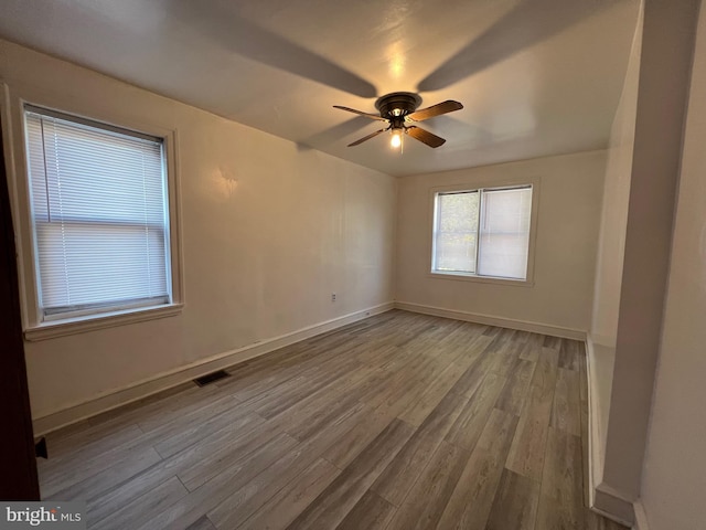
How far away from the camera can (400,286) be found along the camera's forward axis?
5.32 m

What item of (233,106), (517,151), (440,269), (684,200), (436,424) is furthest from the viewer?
(440,269)

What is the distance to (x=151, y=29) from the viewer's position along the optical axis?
1.55 meters

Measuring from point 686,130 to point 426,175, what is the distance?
3899mm

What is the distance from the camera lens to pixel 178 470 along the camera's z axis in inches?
61.9

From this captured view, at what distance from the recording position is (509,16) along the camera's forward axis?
4.68ft

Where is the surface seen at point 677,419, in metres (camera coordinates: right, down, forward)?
(1.14, 0.54, 0.97)

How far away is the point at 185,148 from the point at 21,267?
1.41m

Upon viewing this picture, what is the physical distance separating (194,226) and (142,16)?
59.1 inches

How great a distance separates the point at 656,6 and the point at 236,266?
324 centimetres

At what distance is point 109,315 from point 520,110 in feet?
12.5

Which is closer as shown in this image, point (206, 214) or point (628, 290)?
point (628, 290)

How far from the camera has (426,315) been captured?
4.93 m

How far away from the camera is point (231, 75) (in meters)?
1.99

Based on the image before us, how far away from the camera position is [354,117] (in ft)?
8.65

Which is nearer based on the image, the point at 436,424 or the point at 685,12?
the point at 685,12

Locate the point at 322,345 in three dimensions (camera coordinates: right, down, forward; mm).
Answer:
(-384, 1012, 3479)

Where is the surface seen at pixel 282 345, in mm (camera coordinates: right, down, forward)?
(-870, 993, 3414)

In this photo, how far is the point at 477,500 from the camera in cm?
142

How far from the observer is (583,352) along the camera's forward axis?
3.29 metres

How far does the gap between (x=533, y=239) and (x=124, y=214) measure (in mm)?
4739

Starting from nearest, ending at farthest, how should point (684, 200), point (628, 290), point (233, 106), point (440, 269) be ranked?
point (684, 200) < point (628, 290) < point (233, 106) < point (440, 269)

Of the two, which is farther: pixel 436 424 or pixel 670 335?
pixel 436 424
